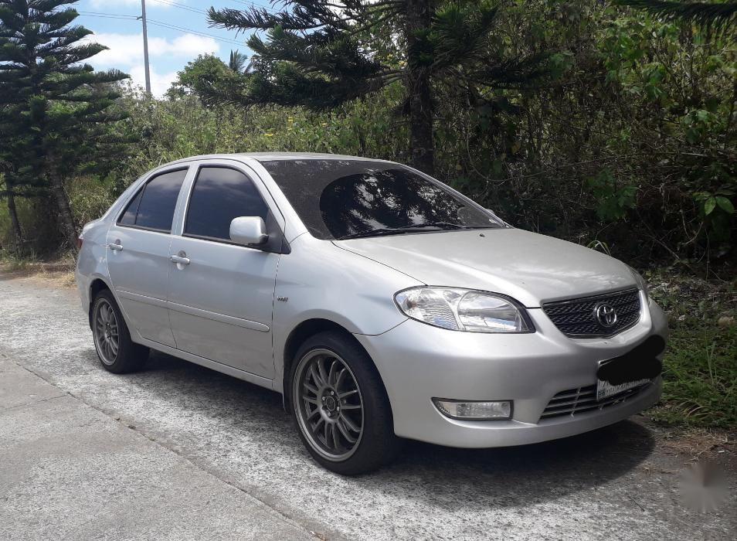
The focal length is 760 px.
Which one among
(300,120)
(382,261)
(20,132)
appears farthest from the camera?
(20,132)

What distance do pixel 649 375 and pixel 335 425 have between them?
1713mm

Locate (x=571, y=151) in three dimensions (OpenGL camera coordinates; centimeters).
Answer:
(210, 123, -782)

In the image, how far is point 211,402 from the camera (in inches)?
213

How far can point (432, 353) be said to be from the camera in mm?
3535

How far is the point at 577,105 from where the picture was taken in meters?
7.82

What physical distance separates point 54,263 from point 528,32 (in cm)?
1084

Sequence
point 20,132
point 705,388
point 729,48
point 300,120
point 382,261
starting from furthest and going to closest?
1. point 20,132
2. point 300,120
3. point 729,48
4. point 705,388
5. point 382,261

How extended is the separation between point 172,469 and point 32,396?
2093 mm

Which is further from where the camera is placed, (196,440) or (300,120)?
(300,120)

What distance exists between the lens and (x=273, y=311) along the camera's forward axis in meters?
4.34

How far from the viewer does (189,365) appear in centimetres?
649

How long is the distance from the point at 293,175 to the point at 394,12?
3.56 metres

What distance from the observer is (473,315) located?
365 cm

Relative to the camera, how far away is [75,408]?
529 cm

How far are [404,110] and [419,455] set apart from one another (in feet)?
15.2

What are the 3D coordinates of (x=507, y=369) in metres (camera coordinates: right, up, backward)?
(0.64, -0.46, -3.50)

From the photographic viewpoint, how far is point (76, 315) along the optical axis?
9.24 m

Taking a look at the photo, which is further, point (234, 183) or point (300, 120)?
point (300, 120)

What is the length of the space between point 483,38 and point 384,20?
1.62m

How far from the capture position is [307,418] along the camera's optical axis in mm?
4234

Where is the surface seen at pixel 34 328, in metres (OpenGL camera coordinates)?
(-3.70, -0.64, -8.37)

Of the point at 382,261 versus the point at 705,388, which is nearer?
the point at 382,261
